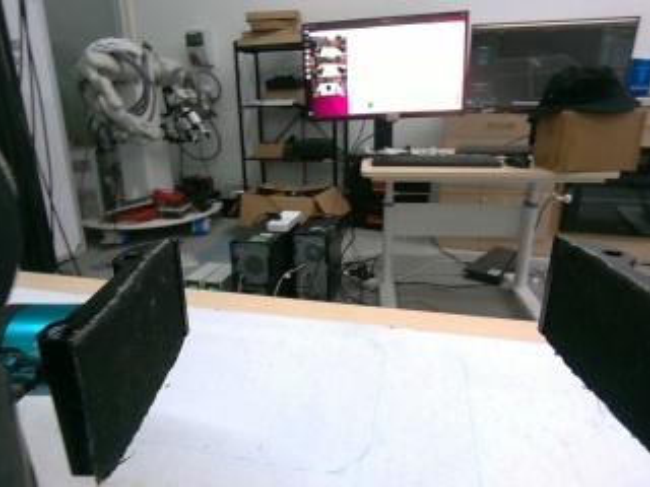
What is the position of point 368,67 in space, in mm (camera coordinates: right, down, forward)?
(168, -680, 1705)

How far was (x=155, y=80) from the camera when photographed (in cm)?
298.9

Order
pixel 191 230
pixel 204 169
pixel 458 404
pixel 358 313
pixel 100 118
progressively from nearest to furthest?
1. pixel 458 404
2. pixel 358 313
3. pixel 100 118
4. pixel 191 230
5. pixel 204 169

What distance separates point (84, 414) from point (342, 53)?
1813 millimetres

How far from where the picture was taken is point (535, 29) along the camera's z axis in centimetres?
163.6

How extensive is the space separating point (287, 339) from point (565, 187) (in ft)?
7.942

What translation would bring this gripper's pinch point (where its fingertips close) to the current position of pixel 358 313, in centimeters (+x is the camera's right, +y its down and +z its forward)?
(3.4, 8.0, 43.5)

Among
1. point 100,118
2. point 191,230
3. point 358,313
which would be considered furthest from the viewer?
point 191,230

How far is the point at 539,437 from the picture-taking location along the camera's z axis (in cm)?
31.9

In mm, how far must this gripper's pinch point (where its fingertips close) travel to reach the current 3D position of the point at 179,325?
44

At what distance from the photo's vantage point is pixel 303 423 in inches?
13.23

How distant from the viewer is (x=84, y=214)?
285.8 cm

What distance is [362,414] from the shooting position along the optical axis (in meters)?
0.345

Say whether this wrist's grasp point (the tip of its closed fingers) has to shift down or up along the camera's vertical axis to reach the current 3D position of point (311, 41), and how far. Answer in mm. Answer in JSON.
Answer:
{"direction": "up", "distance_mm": 793}

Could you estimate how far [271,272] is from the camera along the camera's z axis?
5.673ft

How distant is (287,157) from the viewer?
320.5cm

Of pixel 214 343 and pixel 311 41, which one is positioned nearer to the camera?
pixel 214 343

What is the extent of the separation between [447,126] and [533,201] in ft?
2.746

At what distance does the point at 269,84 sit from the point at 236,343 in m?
3.138

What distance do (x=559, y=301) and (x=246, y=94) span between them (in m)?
3.575

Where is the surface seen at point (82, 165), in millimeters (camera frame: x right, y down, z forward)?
(-1560, -503, 2792)

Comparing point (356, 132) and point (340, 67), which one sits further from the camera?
point (356, 132)

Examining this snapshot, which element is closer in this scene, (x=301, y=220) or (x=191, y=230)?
(x=301, y=220)

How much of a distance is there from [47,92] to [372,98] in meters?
1.525

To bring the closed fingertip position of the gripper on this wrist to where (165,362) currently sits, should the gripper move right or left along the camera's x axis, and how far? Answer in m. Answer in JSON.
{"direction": "left", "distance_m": 0.039}

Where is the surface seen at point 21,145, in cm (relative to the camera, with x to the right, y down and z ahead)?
(-89.1, -28.9, 126.8)

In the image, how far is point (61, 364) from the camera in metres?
0.061
